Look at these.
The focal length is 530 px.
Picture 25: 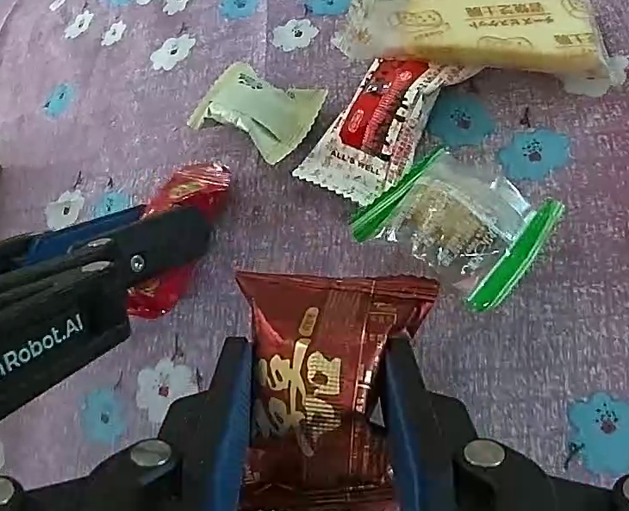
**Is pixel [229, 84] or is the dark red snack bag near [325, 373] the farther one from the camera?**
Pixel [229, 84].

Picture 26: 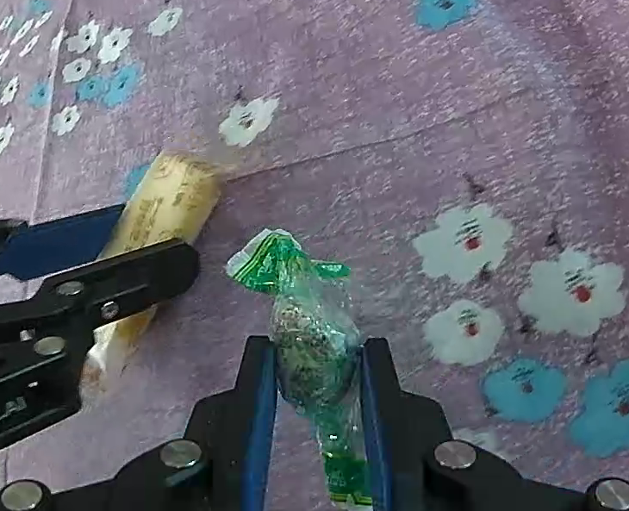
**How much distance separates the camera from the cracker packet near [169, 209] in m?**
Approximately 0.175 m.

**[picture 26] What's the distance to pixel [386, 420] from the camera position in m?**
Approximately 0.091 m.

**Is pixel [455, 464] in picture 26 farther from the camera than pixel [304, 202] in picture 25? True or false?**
False.

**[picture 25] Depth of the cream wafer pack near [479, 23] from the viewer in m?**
Approximately 0.155 m.

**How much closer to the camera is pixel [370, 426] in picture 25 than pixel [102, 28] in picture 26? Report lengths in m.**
0.159 m.

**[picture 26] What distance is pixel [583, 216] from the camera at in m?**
Approximately 0.128 m.

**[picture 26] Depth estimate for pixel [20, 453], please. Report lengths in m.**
Approximately 0.192 m.

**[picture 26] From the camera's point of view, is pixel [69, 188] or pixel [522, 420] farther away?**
Pixel [69, 188].

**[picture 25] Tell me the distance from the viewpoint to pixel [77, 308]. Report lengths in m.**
Approximately 0.105 m.

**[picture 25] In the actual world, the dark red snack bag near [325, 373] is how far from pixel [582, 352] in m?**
Approximately 0.071 m.

